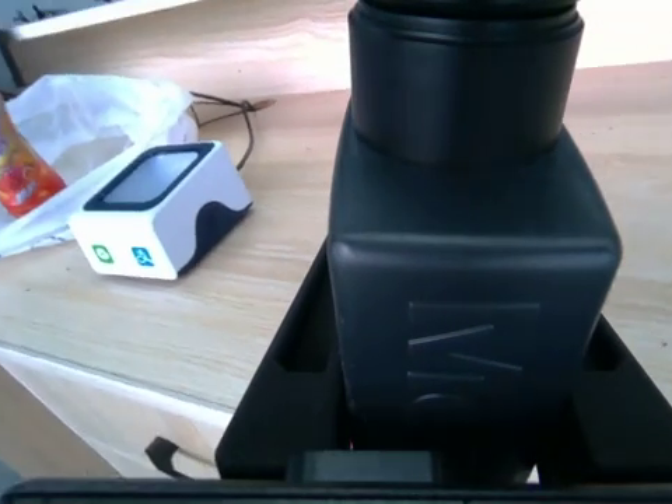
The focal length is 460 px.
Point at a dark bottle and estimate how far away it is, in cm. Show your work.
Position in the image: (475, 252)
Opposite edges: (331, 217), (609, 217)
Apparent size = 609 - 331 = 278 px
Physical size ≈ 3.6 cm
Distance = focal length * physical size / apparent size = 460 * 3.6 / 278 = 6.0 cm
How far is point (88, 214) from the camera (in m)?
0.353
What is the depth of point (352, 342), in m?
0.066
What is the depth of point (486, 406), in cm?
7.3
